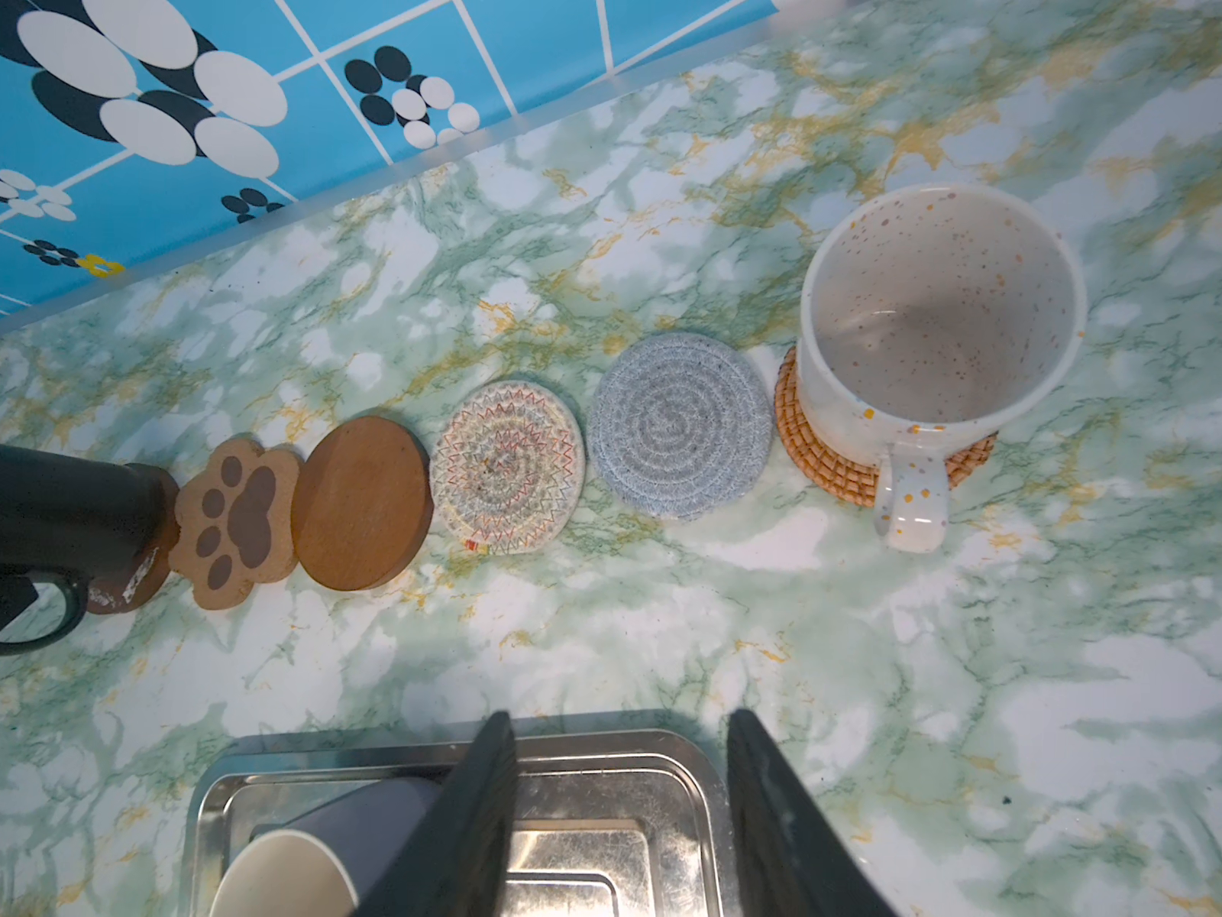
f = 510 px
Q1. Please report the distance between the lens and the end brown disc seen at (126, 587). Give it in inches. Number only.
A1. 15.2

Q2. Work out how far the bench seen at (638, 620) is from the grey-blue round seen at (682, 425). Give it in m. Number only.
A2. 0.106

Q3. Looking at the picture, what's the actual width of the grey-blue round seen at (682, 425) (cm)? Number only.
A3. 10.8

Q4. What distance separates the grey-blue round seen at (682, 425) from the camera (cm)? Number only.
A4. 29.8

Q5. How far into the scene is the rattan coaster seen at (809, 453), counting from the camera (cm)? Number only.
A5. 27.5

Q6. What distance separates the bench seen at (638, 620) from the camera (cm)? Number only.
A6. 28.6

